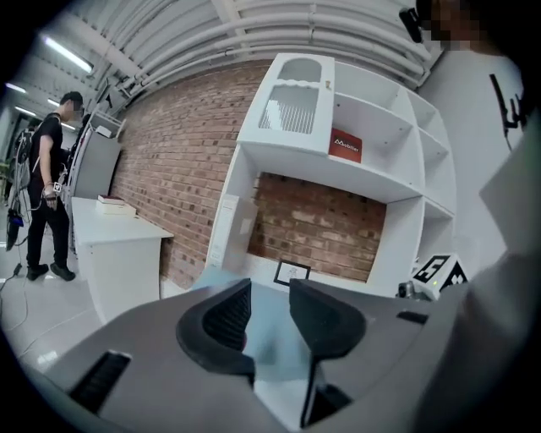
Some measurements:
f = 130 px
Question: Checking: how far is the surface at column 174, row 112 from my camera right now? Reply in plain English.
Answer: The distance from the camera to the surface at column 174, row 112 is 35.6 in.

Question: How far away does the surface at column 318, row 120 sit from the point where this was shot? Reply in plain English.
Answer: Relative to the camera, the surface at column 318, row 120 sits at a depth of 13.6 in.

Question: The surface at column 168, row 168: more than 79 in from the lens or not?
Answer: no

